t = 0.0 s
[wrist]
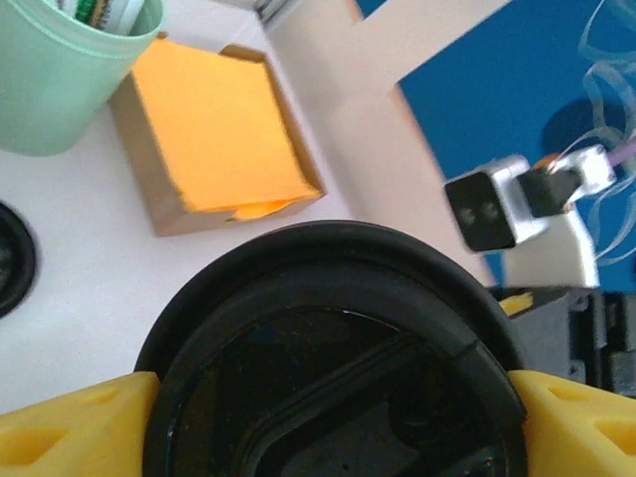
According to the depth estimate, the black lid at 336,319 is 85 millimetres from the camera.
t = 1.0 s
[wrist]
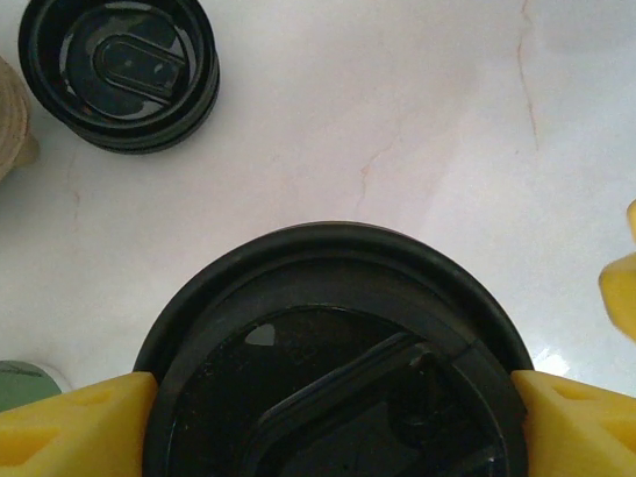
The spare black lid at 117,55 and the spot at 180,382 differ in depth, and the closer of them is the spot at 180,382.
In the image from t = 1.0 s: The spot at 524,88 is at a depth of 266 millimetres.
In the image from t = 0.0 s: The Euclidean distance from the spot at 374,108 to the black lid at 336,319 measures 659 millimetres.
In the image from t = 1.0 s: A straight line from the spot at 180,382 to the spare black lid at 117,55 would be 210 millimetres long.
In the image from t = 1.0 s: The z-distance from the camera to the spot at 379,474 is 80 millimetres.
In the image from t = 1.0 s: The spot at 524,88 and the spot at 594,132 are 49 millimetres apart.
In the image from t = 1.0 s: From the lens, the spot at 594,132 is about 263 millimetres away.
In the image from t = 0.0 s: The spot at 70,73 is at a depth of 308 millimetres.
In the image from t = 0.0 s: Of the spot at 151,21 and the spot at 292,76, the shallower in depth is the spot at 151,21.
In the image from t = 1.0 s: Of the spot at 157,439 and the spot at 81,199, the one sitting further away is the spot at 81,199.
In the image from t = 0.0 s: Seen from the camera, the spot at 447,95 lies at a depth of 634 millimetres.
